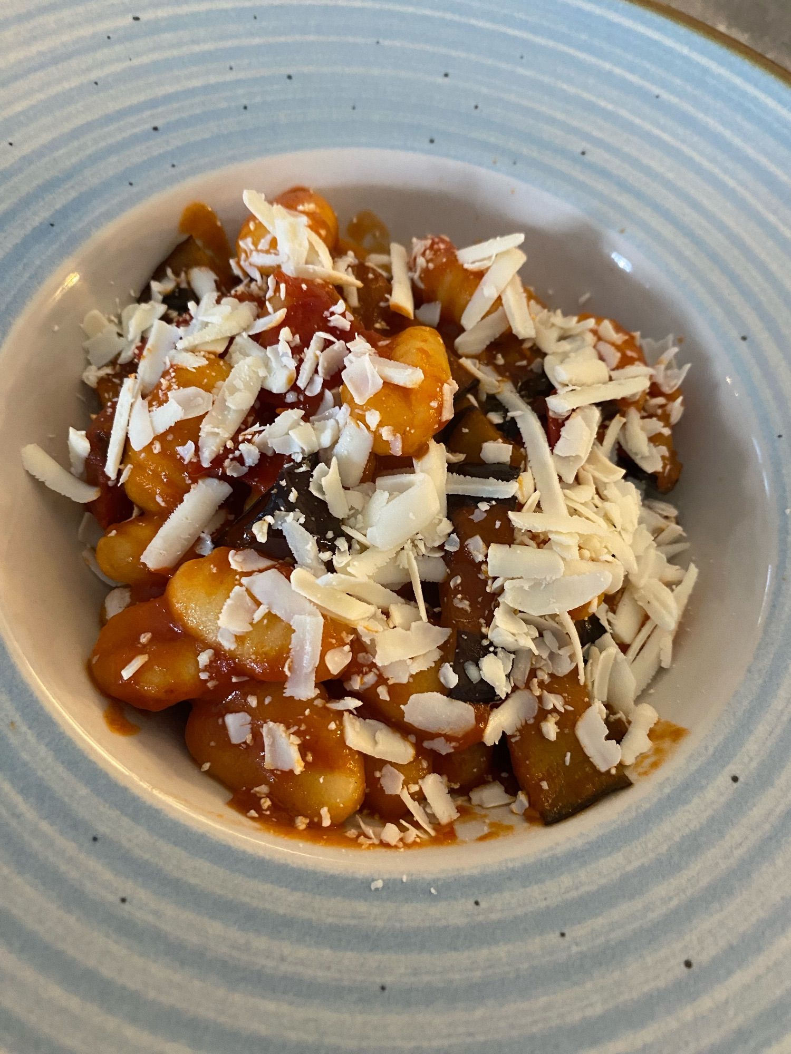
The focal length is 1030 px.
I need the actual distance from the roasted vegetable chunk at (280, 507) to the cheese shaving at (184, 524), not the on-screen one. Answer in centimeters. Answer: It comes to 1.8 centimeters.
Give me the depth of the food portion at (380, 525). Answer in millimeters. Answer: The depth is 168 millimeters.
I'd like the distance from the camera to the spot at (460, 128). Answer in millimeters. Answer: About 221 millimeters.
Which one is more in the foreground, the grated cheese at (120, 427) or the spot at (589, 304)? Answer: The nearer one is the grated cheese at (120, 427).
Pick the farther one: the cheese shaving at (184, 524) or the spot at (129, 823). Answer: The cheese shaving at (184, 524) is more distant.
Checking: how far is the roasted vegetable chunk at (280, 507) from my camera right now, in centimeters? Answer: Somewhere near 16.8 centimeters.
